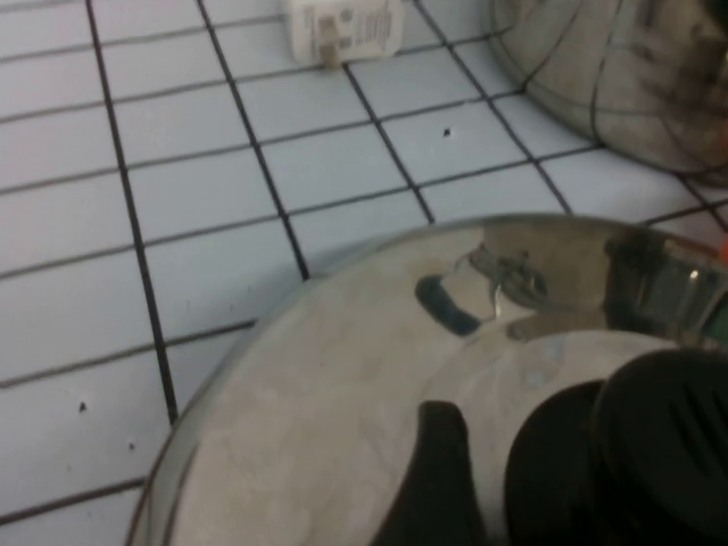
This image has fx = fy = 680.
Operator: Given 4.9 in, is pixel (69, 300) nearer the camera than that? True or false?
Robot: false
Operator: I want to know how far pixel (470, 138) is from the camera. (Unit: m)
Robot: Around 0.282 m.
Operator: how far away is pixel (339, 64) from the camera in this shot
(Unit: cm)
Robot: The depth is 31.6 cm.
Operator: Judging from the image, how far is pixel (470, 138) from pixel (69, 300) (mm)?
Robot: Somewhere around 164 mm.
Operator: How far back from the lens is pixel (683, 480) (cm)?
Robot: Looks like 9.8 cm.
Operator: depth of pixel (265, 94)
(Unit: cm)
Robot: About 30.0 cm.
